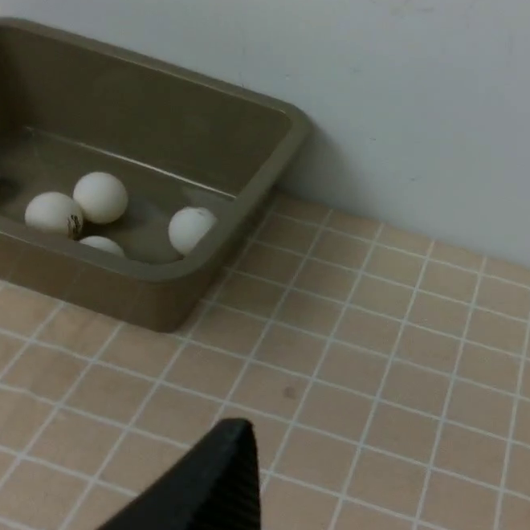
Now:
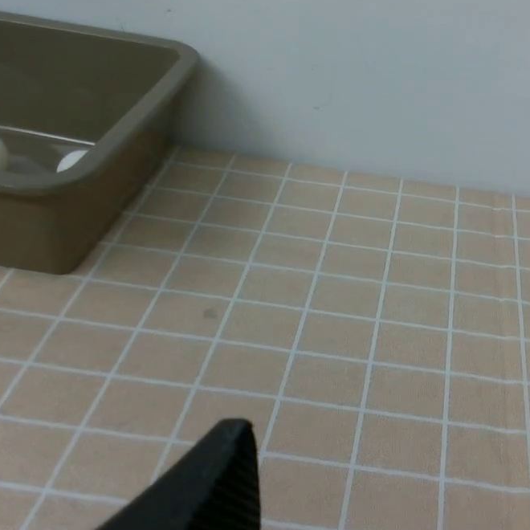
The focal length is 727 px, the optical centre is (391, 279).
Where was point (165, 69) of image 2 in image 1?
[280, 136]
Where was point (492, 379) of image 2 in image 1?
out of view
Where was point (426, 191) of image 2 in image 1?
[507, 272]
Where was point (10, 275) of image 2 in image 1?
[119, 327]
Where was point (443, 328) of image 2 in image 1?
[503, 436]
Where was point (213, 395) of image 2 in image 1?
[284, 484]
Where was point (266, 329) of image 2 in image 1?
[338, 417]
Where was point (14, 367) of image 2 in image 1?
[116, 430]
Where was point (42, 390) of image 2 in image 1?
[138, 458]
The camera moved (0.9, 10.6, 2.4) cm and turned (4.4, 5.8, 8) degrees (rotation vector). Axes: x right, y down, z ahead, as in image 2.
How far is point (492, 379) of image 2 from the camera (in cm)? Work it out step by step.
Match in image 1: out of view, so can't triangulate
Depth ≈ 43.7 cm
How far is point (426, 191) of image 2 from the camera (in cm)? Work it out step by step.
Match in image 1: (507, 272)
Lens distortion: small
Without the rotation = (507, 272) rotated by (-4.4, -5.8, -8) degrees = (435, 317)
Disparity in y = 317 - 191 = 126 px
Pixels from centre = 317 - 279 = 38 px
Depth = (focal length · move down - pixels from centre · move ahead) / disparity = (727 · 10.6 - 38 · 2.4) / 126 = (7706.2 - 91.2) / 126 = 7615 / 126 = 60.4 cm
